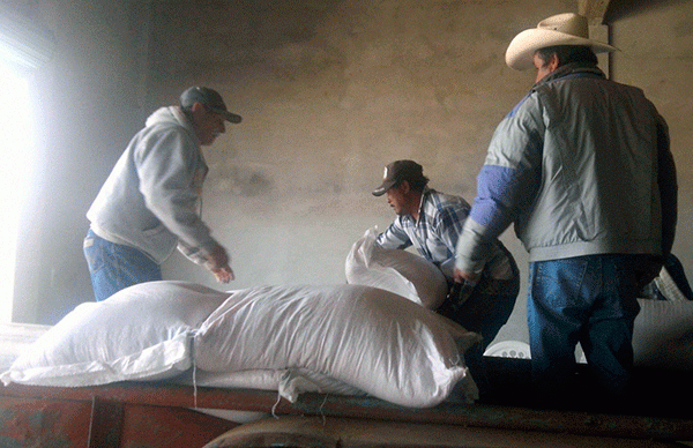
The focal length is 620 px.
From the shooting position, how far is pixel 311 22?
5754mm

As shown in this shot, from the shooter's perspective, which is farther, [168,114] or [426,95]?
[426,95]

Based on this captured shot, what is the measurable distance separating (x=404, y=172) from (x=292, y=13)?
11.4 ft

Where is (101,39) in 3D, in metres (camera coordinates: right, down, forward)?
(-2.10, -1.57, 5.28)

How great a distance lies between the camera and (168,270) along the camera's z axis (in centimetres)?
579

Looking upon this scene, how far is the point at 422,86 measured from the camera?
545 cm

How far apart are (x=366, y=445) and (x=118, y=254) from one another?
1.61m

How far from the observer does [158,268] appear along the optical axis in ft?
8.89

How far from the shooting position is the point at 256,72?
18.9 ft

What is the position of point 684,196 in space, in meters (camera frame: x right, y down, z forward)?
(2.60, -0.21, 4.76)

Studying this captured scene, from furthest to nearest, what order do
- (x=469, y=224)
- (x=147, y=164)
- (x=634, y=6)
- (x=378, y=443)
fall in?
(x=634, y=6) > (x=147, y=164) > (x=469, y=224) > (x=378, y=443)

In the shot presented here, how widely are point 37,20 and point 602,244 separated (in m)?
4.20

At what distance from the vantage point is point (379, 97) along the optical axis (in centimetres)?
553

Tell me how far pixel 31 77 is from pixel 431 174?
3194 millimetres

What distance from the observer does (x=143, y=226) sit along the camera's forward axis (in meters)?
2.60

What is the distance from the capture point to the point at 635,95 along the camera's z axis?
198 centimetres

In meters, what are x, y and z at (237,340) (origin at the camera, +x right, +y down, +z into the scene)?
(-0.27, 0.29, 1.55)

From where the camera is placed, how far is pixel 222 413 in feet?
4.99

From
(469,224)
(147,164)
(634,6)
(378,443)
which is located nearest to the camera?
(378,443)

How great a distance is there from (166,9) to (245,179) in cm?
192

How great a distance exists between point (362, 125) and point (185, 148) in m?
3.12

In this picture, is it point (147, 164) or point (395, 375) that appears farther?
point (147, 164)

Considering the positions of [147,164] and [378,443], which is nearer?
[378,443]
